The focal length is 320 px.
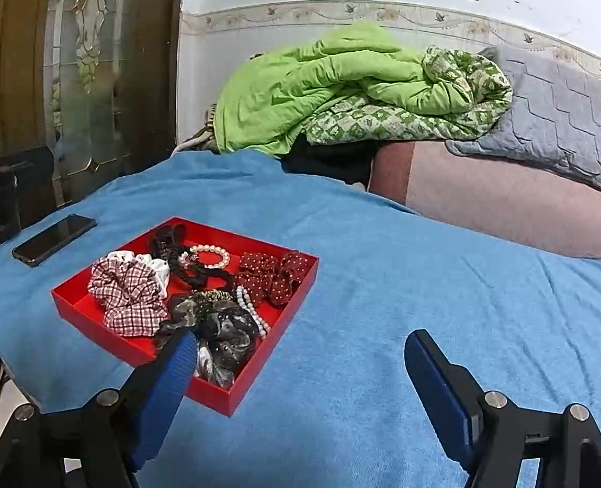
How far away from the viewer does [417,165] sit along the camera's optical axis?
2.368ft

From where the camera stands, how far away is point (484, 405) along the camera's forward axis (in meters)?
0.07

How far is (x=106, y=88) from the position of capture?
0.87 m

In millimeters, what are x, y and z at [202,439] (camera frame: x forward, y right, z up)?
(208, -76, -153)

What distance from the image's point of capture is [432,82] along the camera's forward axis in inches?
27.67

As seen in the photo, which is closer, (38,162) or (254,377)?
(38,162)

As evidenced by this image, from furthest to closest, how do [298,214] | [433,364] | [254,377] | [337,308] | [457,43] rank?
[457,43]
[298,214]
[337,308]
[254,377]
[433,364]

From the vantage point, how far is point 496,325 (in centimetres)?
36.3

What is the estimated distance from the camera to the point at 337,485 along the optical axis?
0.18m

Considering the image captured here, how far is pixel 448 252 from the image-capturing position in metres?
0.55

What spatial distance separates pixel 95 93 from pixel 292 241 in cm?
91.3

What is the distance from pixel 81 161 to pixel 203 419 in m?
1.02

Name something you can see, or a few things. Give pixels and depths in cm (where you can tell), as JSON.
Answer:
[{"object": "blue cloth", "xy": [462, 330], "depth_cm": 35.4}, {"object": "phone", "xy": [54, 239], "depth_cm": 41.7}, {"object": "dotted red scrunchie", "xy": [274, 276], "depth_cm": 36.8}, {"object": "grey scrunchie", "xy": [223, 330], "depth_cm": 26.0}, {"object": "sofa", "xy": [515, 199], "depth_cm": 63.4}, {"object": "pearl bracelet", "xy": [206, 257]}]

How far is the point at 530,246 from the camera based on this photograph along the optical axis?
0.64 metres

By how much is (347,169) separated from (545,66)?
67.9 cm

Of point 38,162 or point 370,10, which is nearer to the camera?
point 38,162

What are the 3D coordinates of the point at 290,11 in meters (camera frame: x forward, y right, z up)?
(0.937, -0.036, 0.838)

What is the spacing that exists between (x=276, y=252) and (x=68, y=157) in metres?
0.88
